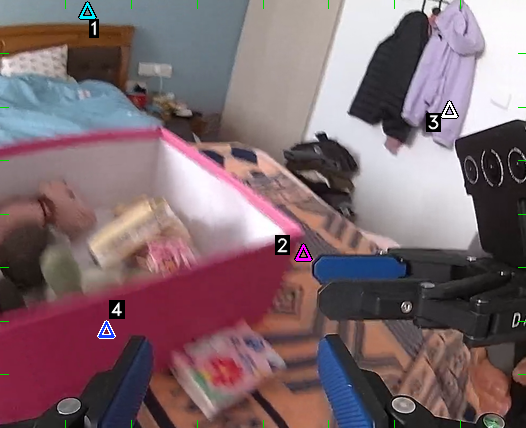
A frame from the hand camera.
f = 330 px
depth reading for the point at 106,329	0.5 feet
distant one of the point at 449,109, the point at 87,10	The point at 87,10
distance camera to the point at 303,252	1.4 feet
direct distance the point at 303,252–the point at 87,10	6.9 feet
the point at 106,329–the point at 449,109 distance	5.0 feet
